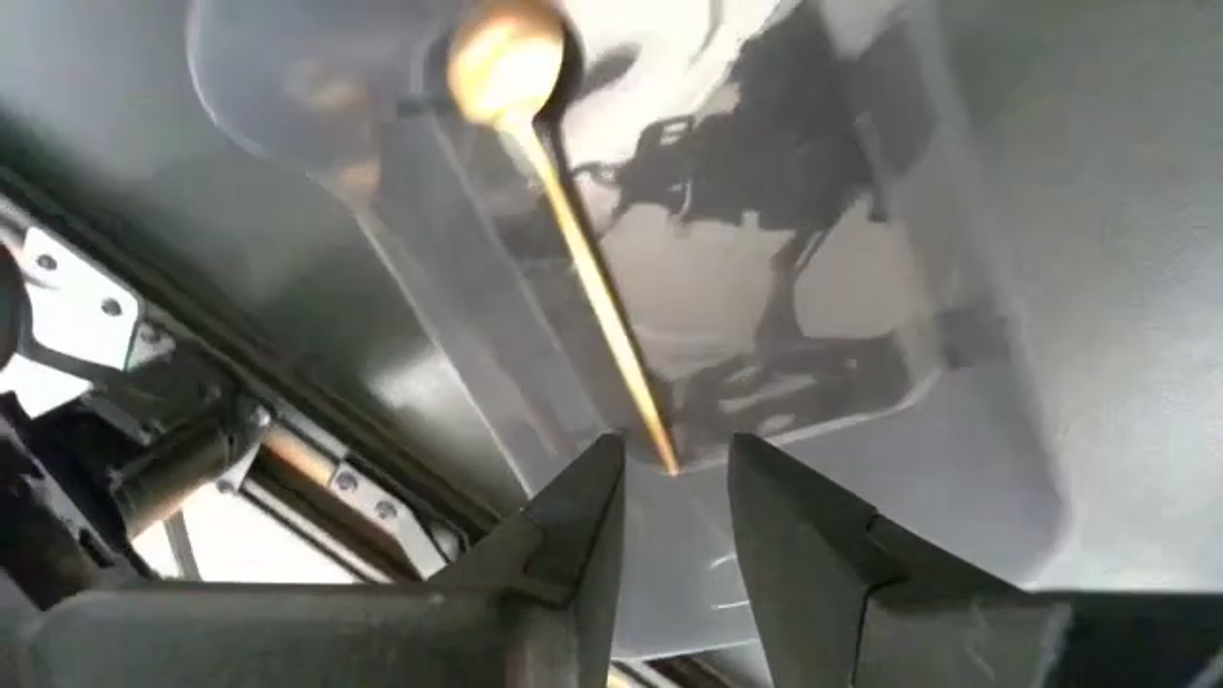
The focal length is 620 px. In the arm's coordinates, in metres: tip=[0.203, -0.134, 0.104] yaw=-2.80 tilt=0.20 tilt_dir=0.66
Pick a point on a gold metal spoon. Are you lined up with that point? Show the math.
Gold metal spoon: at (560, 207)
Where the gripper would land: (710, 285)
Error right in the image: about -0.049 m
Error up in the image: about 0.024 m
Image right, in the arm's axes = (cos(yaw), sin(yaw)) = (cos(-2.80), sin(-2.80)) = (-0.942, -0.335)
Image up, in the arm's axes = (-sin(yaw), cos(yaw)) = (0.335, -0.942)
Move = error right * image right + error up * image up = -0.049 * (-0.942, -0.335) + 0.024 * (0.335, -0.942) = (0.054, -0.006) m
Target = tip + move = (0.203, -0.134) + (0.054, -0.006) = (0.257, -0.140) m
Length of the move = sqrt(0.054^2 + (-0.006)^2) = 0.054 m
Lined up (within 0.02 m)? 0.054 >= 0.02, so no
